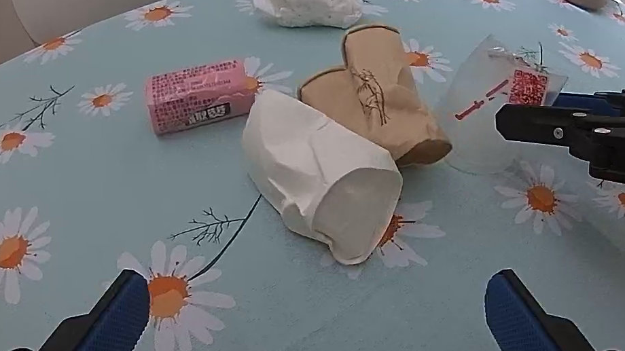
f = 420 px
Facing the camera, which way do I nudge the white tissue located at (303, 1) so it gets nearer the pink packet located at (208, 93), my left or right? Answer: right
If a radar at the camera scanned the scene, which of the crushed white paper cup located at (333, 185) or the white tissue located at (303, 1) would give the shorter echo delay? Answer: the crushed white paper cup
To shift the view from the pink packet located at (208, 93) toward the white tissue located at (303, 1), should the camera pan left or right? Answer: right
